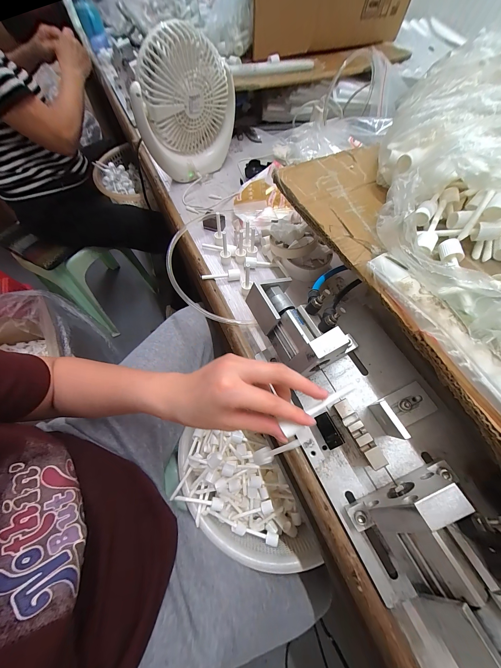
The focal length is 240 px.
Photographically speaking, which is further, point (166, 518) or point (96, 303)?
point (96, 303)

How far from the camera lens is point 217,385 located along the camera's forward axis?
19.8 centimetres

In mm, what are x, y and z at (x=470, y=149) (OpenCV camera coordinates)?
(201, -169, 219)

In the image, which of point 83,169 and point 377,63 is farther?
point 83,169

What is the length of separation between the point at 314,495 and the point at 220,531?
0.235m

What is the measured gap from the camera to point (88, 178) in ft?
2.463

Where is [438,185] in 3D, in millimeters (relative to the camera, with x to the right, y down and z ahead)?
(199, -158, 255)

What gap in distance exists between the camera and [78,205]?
2.374 feet

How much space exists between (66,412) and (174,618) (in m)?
0.293

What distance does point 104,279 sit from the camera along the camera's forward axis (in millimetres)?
1374

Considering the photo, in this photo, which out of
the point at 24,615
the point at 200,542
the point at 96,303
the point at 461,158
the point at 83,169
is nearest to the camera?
the point at 24,615

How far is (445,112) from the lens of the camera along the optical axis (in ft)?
0.788

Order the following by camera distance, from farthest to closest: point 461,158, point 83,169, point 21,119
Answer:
point 83,169
point 21,119
point 461,158

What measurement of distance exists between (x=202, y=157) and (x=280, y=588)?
2.667 ft

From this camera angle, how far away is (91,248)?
82.3 cm

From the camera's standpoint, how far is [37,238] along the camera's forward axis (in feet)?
2.497

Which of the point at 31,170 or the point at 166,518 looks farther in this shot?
the point at 31,170

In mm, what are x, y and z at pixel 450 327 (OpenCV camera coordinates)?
(170, -5, 203)

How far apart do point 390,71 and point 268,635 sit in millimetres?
1069

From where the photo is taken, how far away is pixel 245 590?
13.79 inches

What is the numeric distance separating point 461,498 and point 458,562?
0.141 feet

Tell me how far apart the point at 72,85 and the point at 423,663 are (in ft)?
4.005

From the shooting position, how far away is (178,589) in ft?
1.041
